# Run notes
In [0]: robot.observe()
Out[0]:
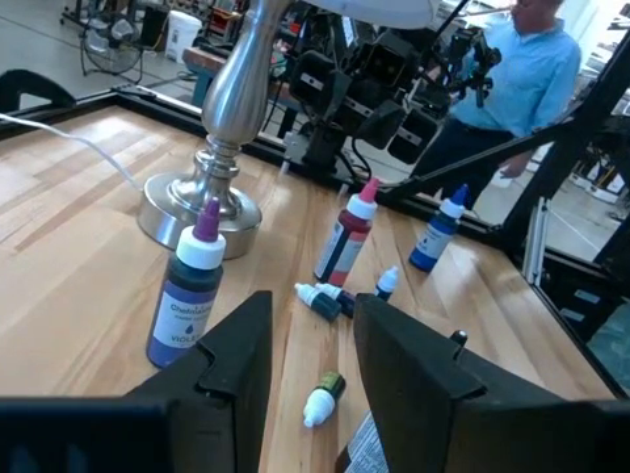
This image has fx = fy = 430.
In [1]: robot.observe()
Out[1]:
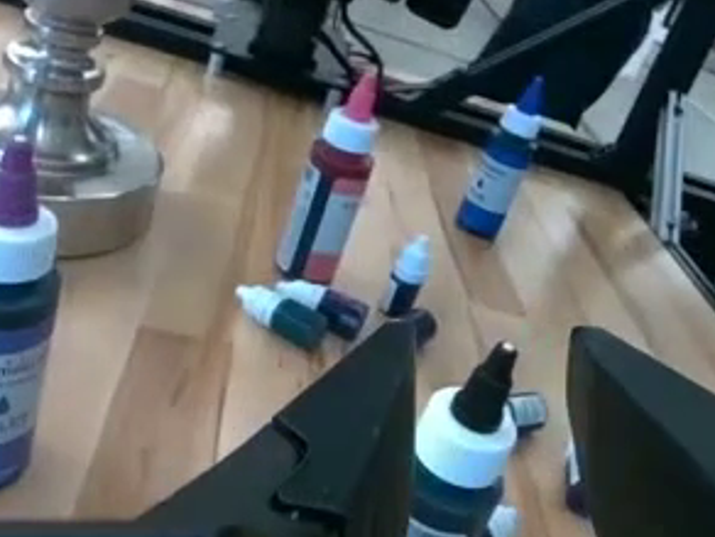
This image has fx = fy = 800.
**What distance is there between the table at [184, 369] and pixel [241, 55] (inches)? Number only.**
16.8

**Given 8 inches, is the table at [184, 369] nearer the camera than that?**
nope

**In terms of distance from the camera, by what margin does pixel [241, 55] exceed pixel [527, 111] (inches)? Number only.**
6.5

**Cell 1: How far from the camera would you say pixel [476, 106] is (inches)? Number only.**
30.9

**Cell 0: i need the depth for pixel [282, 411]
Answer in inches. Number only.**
10.9

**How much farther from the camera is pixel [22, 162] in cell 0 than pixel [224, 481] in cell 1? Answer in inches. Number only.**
14.4

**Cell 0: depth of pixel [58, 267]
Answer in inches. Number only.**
12.3

